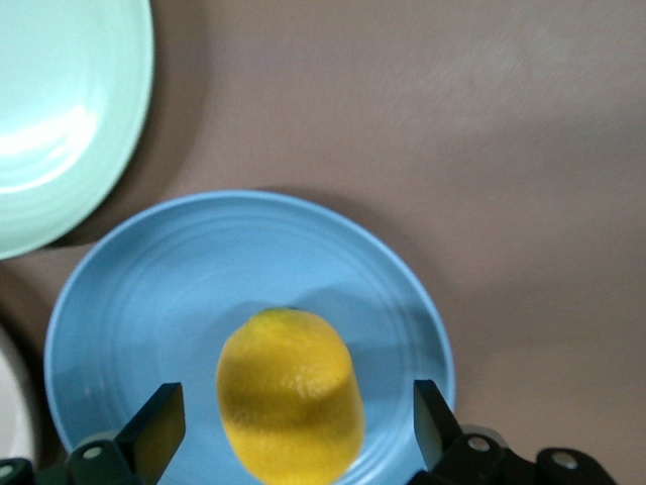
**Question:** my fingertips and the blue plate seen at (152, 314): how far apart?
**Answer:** 8.5 cm.

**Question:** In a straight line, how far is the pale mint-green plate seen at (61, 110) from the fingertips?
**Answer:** 16.3 cm.

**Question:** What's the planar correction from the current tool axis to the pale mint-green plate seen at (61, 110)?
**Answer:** Left: 10.9 cm, then up: 11.8 cm.

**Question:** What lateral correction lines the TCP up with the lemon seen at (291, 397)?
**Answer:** Left: 0.2 cm.

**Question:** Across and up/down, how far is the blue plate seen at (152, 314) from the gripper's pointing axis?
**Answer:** Left: 7.5 cm, then up: 2.1 cm.

